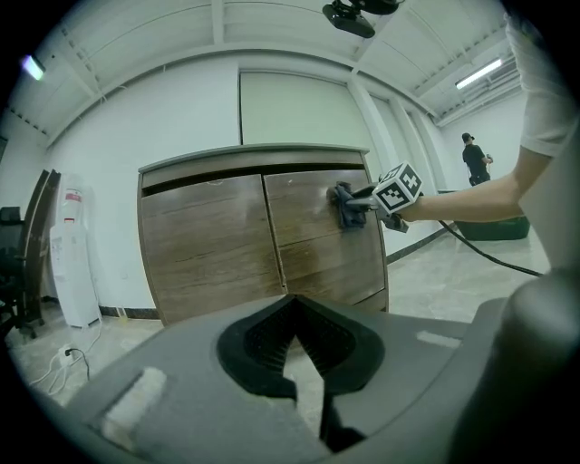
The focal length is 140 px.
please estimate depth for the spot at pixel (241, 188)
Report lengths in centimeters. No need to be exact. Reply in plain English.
The camera sees the spot at pixel (241, 188) at a depth of 35 cm.
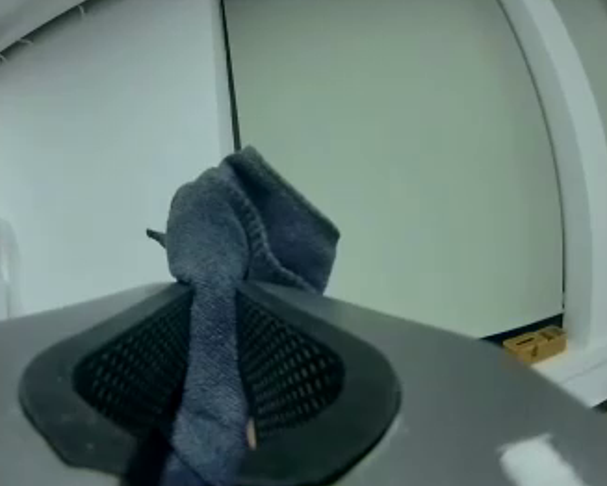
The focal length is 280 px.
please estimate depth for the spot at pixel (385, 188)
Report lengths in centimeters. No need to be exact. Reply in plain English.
The camera sees the spot at pixel (385, 188) at a depth of 120 cm.
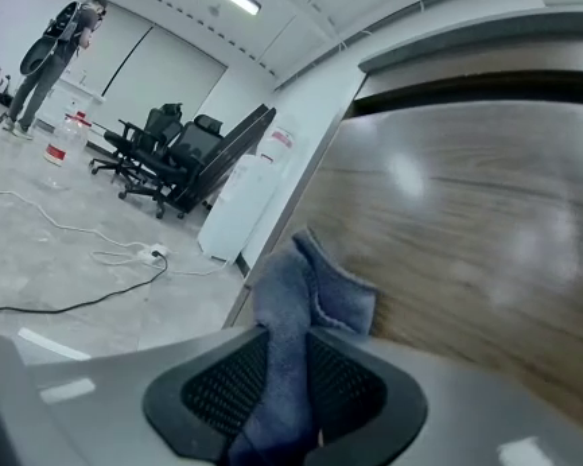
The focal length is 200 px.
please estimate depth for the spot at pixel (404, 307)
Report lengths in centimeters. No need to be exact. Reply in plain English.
The camera sees the spot at pixel (404, 307) at a depth of 8 cm.
